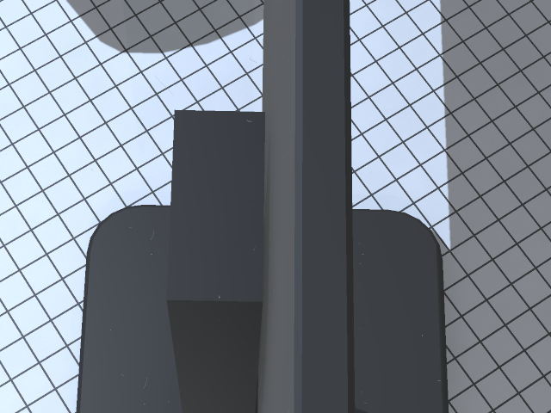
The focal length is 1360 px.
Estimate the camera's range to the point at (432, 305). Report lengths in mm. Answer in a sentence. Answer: As far as I can tell, the point at (432, 305) is 638 millimeters from the camera.
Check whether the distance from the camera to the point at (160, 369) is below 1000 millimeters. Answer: Yep
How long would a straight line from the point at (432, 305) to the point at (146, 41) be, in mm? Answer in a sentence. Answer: The vector from the point at (432, 305) to the point at (146, 41) has a length of 201 millimeters.
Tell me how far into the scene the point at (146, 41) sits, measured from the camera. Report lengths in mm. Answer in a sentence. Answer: The estimated depth of the point at (146, 41) from the camera is 698 millimeters.
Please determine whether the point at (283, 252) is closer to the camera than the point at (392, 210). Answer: Yep
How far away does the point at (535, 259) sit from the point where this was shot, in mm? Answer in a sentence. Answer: Along the camera's viewing axis, the point at (535, 259) is 659 millimeters out.
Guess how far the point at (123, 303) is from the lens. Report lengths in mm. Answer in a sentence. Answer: The camera is separated from the point at (123, 303) by 634 millimeters.
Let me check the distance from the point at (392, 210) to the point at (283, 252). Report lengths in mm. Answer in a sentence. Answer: The 3D distance between the point at (392, 210) and the point at (283, 252) comes to 428 millimeters.
